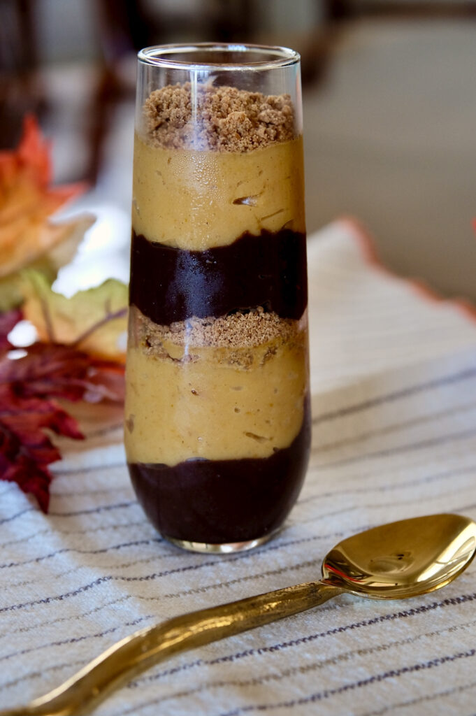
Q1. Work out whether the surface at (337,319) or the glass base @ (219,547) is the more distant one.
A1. The surface at (337,319)

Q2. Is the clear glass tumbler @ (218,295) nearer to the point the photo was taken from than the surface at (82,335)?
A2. Yes

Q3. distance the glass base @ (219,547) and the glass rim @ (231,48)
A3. 15.0 centimeters

